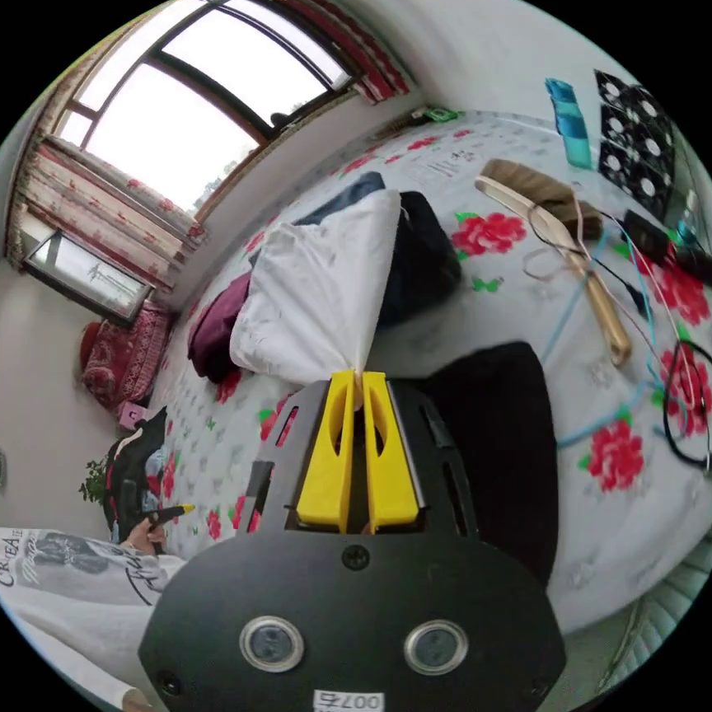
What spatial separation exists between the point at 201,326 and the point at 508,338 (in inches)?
35.53

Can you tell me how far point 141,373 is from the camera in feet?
5.28

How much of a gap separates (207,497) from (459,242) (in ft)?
3.15

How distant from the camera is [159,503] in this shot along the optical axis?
2.438 feet

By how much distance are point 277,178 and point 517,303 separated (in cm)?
191.1

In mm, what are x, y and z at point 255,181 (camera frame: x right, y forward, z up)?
(-758, 1413, 1369)

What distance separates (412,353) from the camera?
387 mm

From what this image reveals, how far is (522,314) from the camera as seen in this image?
0.31 meters

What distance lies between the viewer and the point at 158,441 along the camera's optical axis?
37.62 inches

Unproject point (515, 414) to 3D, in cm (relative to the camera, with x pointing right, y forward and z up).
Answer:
(19.0, 23.1, -6.5)

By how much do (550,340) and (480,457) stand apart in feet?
0.66

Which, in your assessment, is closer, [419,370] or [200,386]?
[419,370]

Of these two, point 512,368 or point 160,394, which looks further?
point 160,394

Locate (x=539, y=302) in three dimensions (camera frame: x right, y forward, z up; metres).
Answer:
(0.295, 0.301, 0.093)

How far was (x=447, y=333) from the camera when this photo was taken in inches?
14.42

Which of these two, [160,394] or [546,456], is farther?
[160,394]

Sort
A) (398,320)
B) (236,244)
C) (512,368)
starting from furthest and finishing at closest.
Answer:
(236,244), (398,320), (512,368)

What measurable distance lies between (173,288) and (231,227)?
94.8 centimetres

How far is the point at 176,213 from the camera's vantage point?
4.460 ft

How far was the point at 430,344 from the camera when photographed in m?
0.38

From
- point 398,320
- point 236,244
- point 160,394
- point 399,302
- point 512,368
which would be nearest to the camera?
point 512,368

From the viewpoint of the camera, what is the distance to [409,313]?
41.8cm

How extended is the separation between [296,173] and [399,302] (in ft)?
5.92
